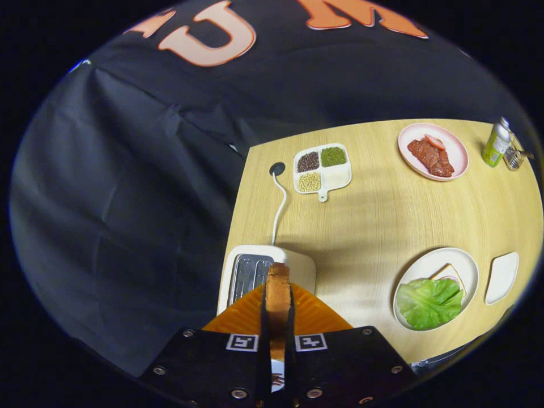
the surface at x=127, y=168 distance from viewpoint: 618 millimetres
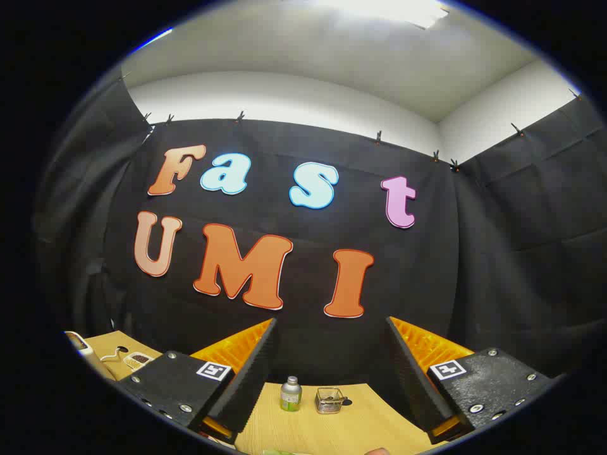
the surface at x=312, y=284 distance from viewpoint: 706 millimetres
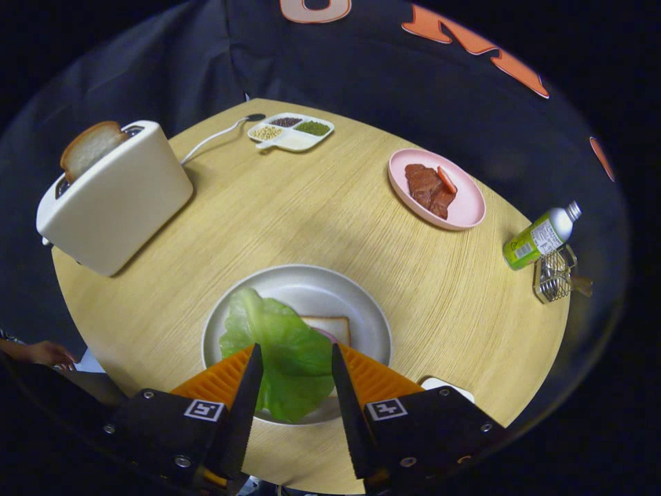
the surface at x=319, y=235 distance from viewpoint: 295 millimetres
